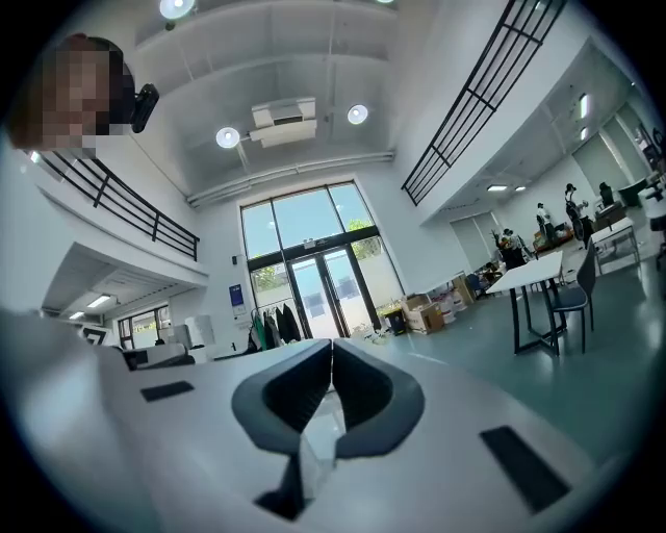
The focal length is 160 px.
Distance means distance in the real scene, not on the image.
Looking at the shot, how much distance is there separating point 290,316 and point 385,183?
15.170ft

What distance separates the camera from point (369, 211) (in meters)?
4.375

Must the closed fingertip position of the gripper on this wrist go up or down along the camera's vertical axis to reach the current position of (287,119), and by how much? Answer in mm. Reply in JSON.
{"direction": "up", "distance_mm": 2965}

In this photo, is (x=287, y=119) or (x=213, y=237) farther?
(x=213, y=237)

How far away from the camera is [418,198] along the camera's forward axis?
13.411ft

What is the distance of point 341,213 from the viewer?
4.403 metres

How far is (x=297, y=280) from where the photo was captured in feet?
12.296

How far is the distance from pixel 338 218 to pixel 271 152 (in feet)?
9.736

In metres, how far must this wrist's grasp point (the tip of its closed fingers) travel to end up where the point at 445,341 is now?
2.835

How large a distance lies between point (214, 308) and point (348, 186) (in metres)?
5.031

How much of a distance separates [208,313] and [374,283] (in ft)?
13.370

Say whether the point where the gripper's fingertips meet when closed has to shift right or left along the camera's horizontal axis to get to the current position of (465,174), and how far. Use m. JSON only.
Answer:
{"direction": "right", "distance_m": 2.644}

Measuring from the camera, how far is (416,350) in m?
2.153

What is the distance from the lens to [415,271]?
12.427 ft

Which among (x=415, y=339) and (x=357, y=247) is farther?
(x=357, y=247)

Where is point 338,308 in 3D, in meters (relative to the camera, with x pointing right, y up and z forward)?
(0.123, -1.103, 3.627)

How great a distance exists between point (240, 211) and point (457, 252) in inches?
261.97

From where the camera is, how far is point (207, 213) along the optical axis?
3714 millimetres

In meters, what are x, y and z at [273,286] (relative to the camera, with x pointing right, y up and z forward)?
(-1.465, -0.599, 3.643)

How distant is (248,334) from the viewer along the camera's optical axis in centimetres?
295.0

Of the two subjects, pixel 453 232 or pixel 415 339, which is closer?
pixel 415 339

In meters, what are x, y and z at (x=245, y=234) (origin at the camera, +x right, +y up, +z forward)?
(-2.440, 0.757, 3.965)

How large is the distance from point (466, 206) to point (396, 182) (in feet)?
9.945

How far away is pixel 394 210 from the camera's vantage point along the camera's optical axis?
13.973ft

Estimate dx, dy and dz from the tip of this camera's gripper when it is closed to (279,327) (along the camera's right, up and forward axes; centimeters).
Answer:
(-107.5, -125.4, 280.8)
